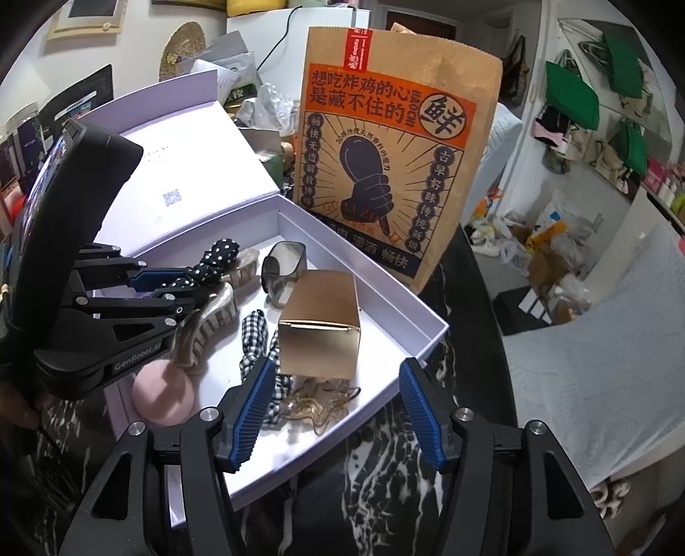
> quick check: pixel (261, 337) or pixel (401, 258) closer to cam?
pixel (261, 337)
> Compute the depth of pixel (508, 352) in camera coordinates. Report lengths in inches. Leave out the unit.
20.6
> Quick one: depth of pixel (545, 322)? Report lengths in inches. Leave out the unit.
39.2
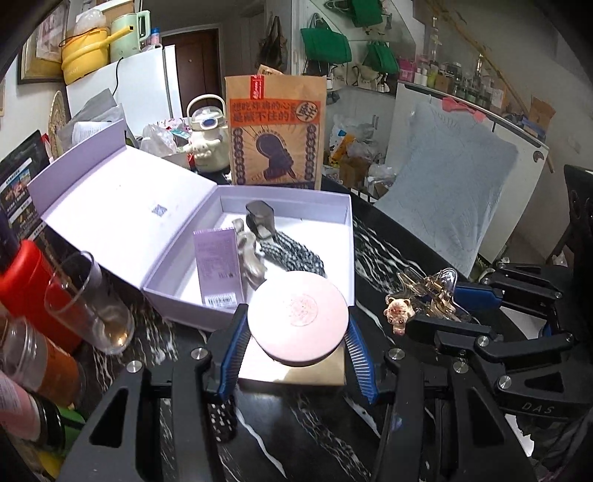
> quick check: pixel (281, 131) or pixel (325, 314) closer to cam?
pixel (325, 314)
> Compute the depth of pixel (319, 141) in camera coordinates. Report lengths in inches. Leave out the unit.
13.0
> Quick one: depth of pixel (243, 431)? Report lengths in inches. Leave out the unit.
6.3
